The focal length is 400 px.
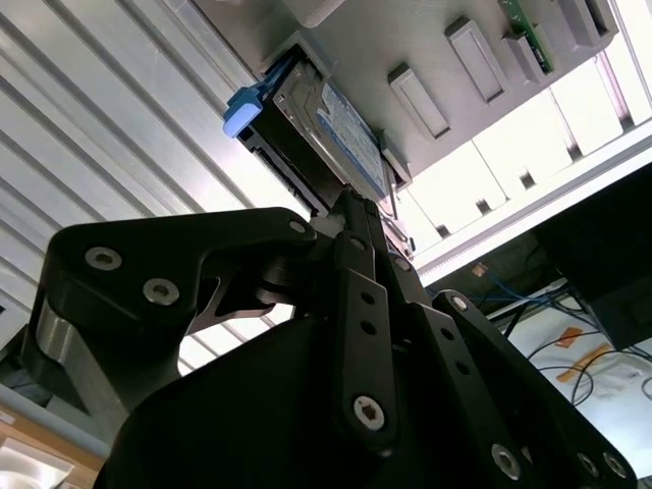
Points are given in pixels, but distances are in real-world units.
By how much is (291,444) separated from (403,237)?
0.483 ft

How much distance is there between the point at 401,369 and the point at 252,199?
0.281 meters

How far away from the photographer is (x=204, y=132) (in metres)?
0.320

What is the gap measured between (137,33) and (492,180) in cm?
29.3

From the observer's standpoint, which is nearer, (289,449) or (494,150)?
(289,449)

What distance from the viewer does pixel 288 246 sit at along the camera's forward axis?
0.353 ft

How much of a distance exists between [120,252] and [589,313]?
1209 millimetres

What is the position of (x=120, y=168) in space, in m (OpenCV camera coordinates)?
(-0.173, -0.062, 0.339)

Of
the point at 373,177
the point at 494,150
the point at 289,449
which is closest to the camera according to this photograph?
the point at 289,449

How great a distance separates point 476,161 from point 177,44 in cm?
24.3

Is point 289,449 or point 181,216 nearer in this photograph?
point 289,449

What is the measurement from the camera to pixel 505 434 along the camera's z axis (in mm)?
71

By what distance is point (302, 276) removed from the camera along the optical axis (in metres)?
0.112

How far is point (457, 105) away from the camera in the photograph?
11.48 inches

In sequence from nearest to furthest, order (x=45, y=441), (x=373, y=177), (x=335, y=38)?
(x=373, y=177) → (x=335, y=38) → (x=45, y=441)

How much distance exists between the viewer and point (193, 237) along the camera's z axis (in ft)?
0.300

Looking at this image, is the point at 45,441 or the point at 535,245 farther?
the point at 535,245

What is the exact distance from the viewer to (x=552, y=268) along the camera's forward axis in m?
1.297

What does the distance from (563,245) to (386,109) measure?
1072 mm

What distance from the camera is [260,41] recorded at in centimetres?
27.9

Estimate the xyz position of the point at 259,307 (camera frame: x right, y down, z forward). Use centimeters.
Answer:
(-1.8, 1.8, 11.1)

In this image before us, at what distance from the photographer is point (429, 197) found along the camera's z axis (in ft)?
1.120

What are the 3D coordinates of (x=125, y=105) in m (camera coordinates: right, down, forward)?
(-0.155, -0.106, 0.311)
